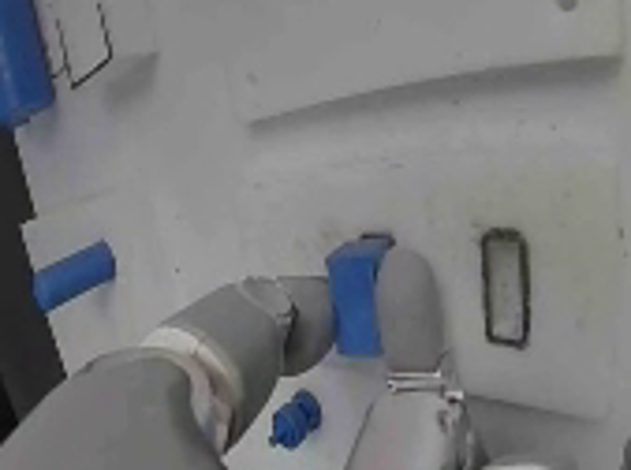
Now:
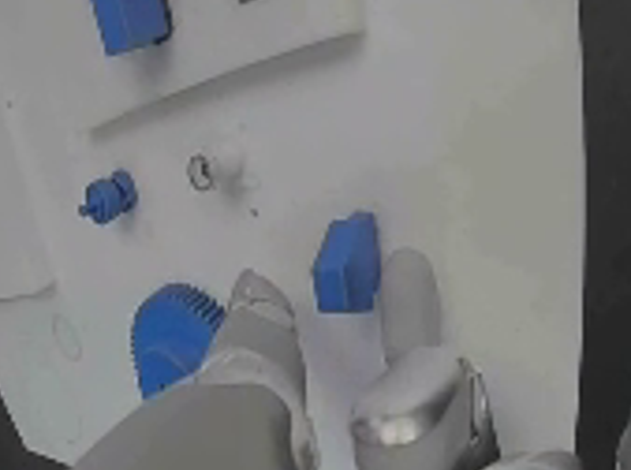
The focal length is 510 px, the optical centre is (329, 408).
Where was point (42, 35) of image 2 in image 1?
[229, 233]
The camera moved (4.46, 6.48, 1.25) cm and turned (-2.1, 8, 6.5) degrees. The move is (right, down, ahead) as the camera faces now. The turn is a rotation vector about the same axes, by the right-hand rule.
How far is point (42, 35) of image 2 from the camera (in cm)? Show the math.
In image 1: (229, 233)
Lens distortion: too large to triangulate
Estimated depth ≈ 16.1 cm
